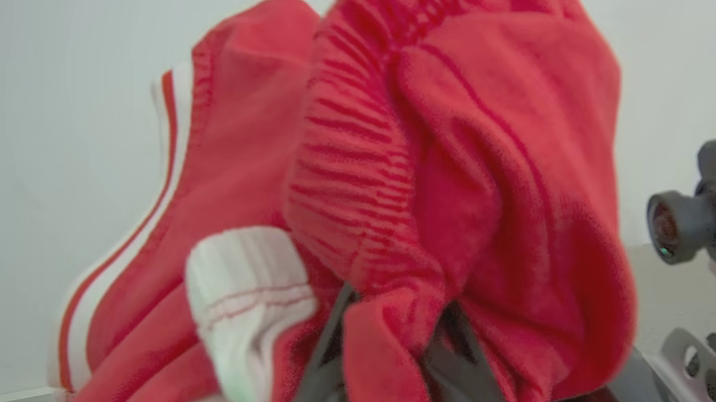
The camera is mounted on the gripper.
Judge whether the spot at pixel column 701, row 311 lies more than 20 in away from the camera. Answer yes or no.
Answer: Yes.
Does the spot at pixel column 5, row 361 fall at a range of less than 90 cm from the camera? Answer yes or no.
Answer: Yes.
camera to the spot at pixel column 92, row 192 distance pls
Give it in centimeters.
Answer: Approximately 63.2 cm.
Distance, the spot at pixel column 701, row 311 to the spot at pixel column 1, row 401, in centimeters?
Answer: Approximately 100.0 cm.
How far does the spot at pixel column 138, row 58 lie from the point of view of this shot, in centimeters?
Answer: Approximately 60.5 cm.
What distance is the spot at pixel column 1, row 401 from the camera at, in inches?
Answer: Approximately 26.2 in.
